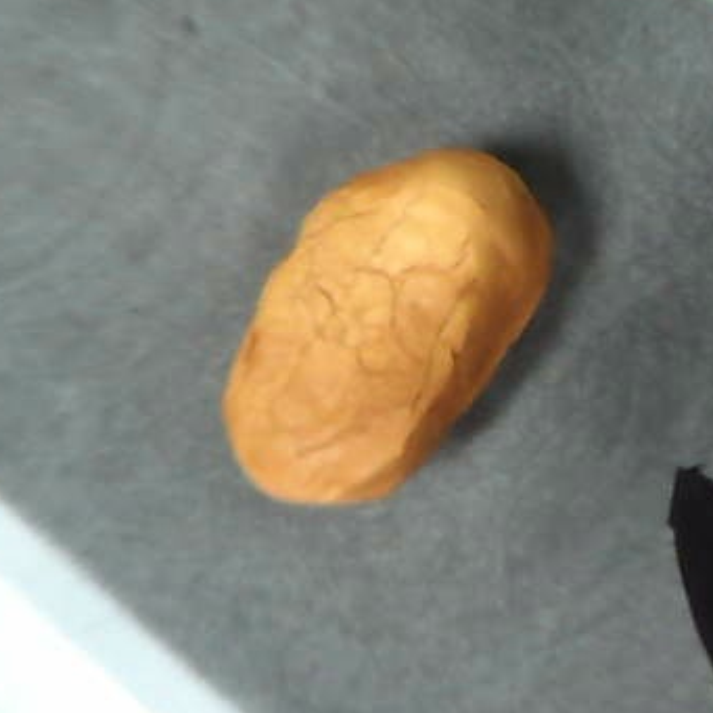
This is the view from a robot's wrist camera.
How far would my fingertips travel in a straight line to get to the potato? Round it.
Distance is 3 inches.
